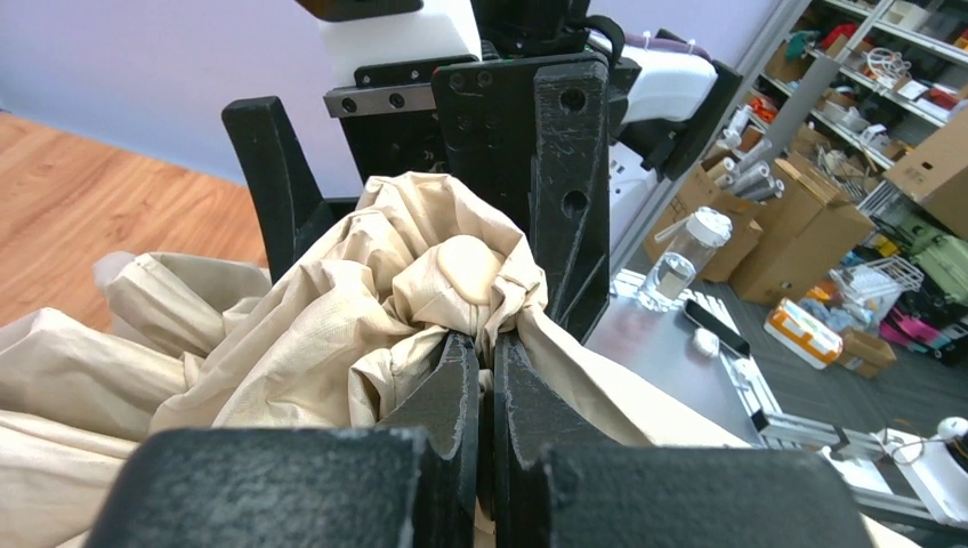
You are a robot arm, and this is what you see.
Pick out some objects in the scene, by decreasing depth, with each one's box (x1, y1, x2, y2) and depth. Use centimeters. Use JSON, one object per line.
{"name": "cardboard box", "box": [884, 138, 908, 161], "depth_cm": 373.1}
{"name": "cardboard box", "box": [836, 329, 896, 379], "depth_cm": 276.7}
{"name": "cardboard box", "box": [729, 160, 874, 306], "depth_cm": 271.0}
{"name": "orange white box", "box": [764, 298, 842, 370], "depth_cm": 267.9}
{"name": "black smartphone", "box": [684, 299, 751, 358], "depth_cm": 93.5}
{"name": "white round object", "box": [693, 328, 719, 357], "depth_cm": 87.3}
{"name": "clear plastic bottle", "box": [638, 207, 732, 311], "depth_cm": 83.7}
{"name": "white round object", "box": [686, 207, 732, 248], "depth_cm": 81.1}

